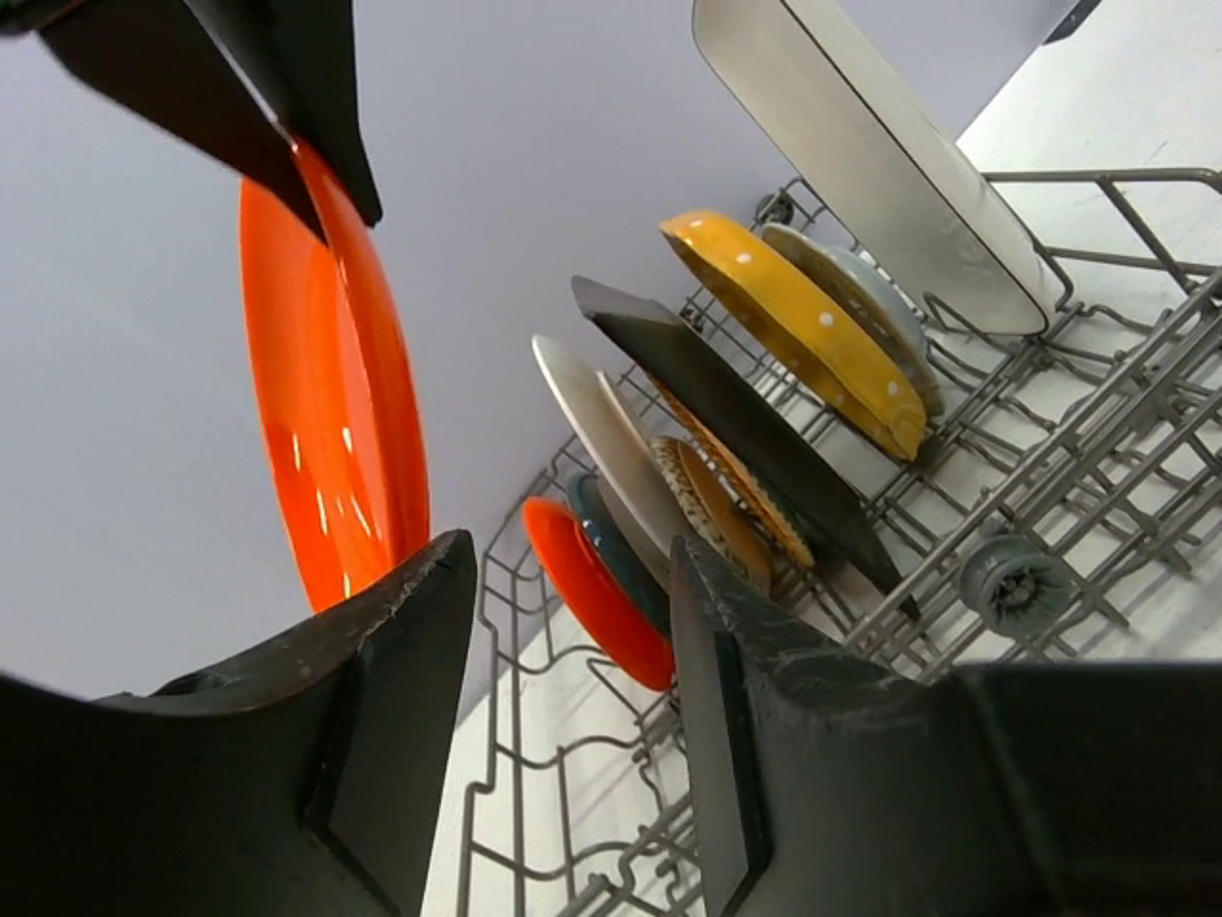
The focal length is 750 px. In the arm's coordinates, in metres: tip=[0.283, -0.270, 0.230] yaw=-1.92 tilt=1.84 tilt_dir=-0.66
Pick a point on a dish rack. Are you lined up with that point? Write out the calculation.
Dish rack: pixel (1072, 467)
Going straight down, the gripper lands: below the image
Error right in the image ≈ 0.085 m
Error up in the image ≈ 0.092 m
Image right, in the arm's axes = (cos(yaw), sin(yaw)) = (cos(-1.92), sin(-1.92)) = (-0.342, -0.940)
Image up, in the arm's axes = (-sin(yaw), cos(yaw)) = (0.940, -0.342)
Move = error right × image right + error up × image up = 0.085 × (-0.342, -0.940) + 0.092 × (0.940, -0.342) = (0.057, -0.111) m
New position = tip + move = (0.283, -0.270) + (0.057, -0.111) = (0.340, -0.381) m
Length of the move = √(0.057² + (-0.111)²) = 0.125 m
Lined up (within 0.02 m)? 0.125 ≥ 0.02, so no
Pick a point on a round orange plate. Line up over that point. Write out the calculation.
Round orange plate: pixel (596, 600)
Going straight down, the gripper lands: below the image
Error right in the image ≈ -0.133 m
Error up in the image ≈ 0.217 m
Image right, in the arm's axes = (cos(yaw), sin(yaw)) = (cos(-1.92), sin(-1.92)) = (-0.342, -0.940)
Image up, in the arm's axes = (-sin(yaw), cos(yaw)) = (0.940, -0.342)
Move = error right × image right + error up × image up = -0.133 × (-0.342, -0.940) + 0.217 × (0.940, -0.342) = (0.249, 0.051) m
New position = tip + move = (0.283, -0.270) + (0.249, 0.051) = (0.532, -0.219) m
Length of the move = √(0.249² + 0.051²) = 0.254 m
Lined up before moving (within 0.02 m)? 0.254 ≥ 0.02, so no
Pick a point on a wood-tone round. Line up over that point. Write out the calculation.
Wood-tone round: pixel (711, 511)
Going straight down, the gripper lands: below the image
Error right in the image ≈ -0.049 m
Error up in the image ≈ 0.219 m
Image right, in the arm's axes = (cos(yaw), sin(yaw)) = (cos(-1.92), sin(-1.92)) = (-0.342, -0.940)
Image up, in the arm's axes = (-sin(yaw), cos(yaw)) = (0.940, -0.342)
Move = error right × image right + error up × image up = -0.049 × (-0.342, -0.940) + 0.219 × (0.940, -0.342) = (0.223, -0.029) m
New position = tip + move = (0.283, -0.270) + (0.223, -0.029) = (0.506, -0.299) m
Length of the move = √(0.223² + (-0.029)²) = 0.225 m
Lined up before moving (within 0.02 m)? 0.225 ≥ 0.02, so no
